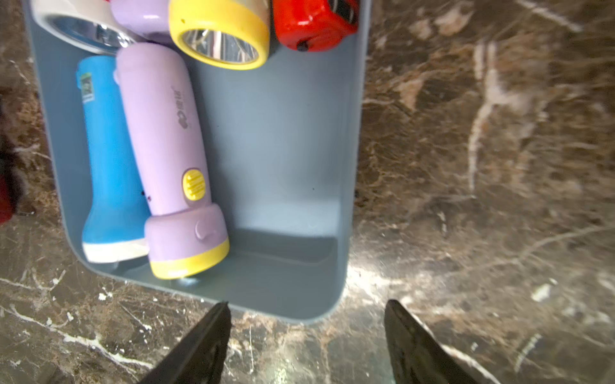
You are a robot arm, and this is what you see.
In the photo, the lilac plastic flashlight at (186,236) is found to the left of the gripper.
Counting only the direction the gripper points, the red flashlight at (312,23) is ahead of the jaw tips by five centimetres.
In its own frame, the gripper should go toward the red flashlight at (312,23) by zero centimetres right and eleven centimetres up.
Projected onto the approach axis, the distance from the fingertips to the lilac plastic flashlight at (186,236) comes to four centimetres.
